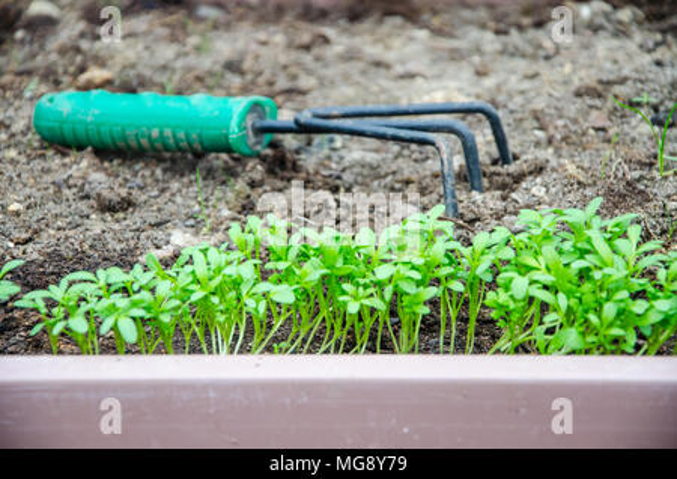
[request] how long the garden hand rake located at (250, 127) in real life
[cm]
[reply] 22.7
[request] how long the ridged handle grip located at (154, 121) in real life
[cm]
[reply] 11.5
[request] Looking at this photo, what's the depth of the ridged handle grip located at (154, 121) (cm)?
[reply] 46.8
